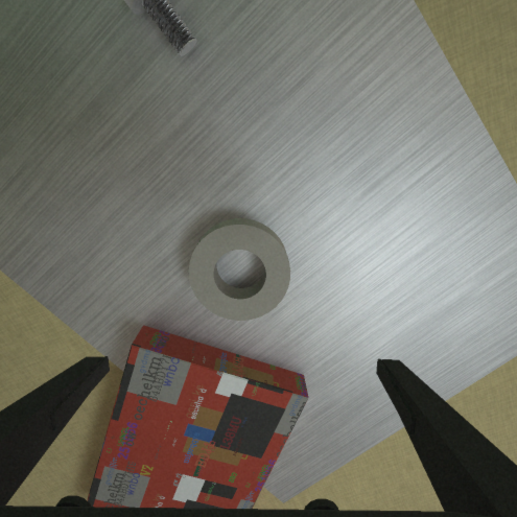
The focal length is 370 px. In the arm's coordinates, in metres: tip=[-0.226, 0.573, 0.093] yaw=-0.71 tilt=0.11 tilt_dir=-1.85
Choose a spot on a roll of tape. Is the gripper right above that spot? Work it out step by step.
Roll of tape: at (229, 295)
Where the gripper would land: (248, 260)
Gap right in the picture: about -0.013 m
Gap up in the picture: about -0.017 m
Picture right, in the arm's axes = (cos(yaw), sin(yaw)) = (cos(-0.71), sin(-0.71)) = (0.758, -0.652)
Picture up, in the arm's axes = (-sin(yaw), cos(yaw)) = (0.652, 0.758)
Move = gap right * picture right + gap up * picture up = -0.013 * (0.758, -0.652) + (-0.017) * (0.652, 0.758) = (-0.021, -0.004) m
Target = tip + move = (-0.226, 0.573) + (-0.021, -0.004) = (-0.247, 0.569) m
Length of the move = sqrt((-0.021)^2 + (-0.004)^2) = 0.021 m
Lined up (within 0.02 m)? 0.021 >= 0.02, so no
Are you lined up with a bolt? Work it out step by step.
Bolt: at (166, 22)
Where the gripper would land: (248, 260)
Gap right in the picture: about -0.037 m
Gap up in the picture: about 0.125 m
Picture right, in the arm's axes = (cos(yaw), sin(yaw)) = (cos(-0.71), sin(-0.71)) = (0.758, -0.652)
Picture up, in the arm's axes = (-sin(yaw), cos(yaw)) = (0.652, 0.758)
Move = gap right * picture right + gap up * picture up = -0.037 * (0.758, -0.652) + 0.125 * (0.652, 0.758) = (0.053, 0.119) m
Target = tip + move = (-0.226, 0.573) + (0.053, 0.119) = (-0.173, 0.692) m
Length of the move = sqrt(0.053^2 + 0.119^2) = 0.130 m
Lined up (within 0.02 m)? 0.130 >= 0.02, so no
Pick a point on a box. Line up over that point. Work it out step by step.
Box: at (194, 426)
Where the gripper would land: (248, 260)
Gap right in the picture: about -0.038 m
Gap up in the picture: about -0.111 m
Picture right, in the arm's axes = (cos(yaw), sin(yaw)) = (cos(-0.71), sin(-0.71)) = (0.758, -0.652)
Picture up, in the arm's axes = (-sin(yaw), cos(yaw)) = (0.652, 0.758)
Move = gap right * picture right + gap up * picture up = -0.038 * (0.758, -0.652) + (-0.111) * (0.652, 0.758) = (-0.101, -0.059) m
Target = tip + move = (-0.226, 0.573) + (-0.101, -0.059) = (-0.327, 0.514) m
Length of the move = sqrt((-0.101)^2 + (-0.059)^2) = 0.117 m
Already lined up (within 0.02 m)? 0.117 >= 0.02, so no
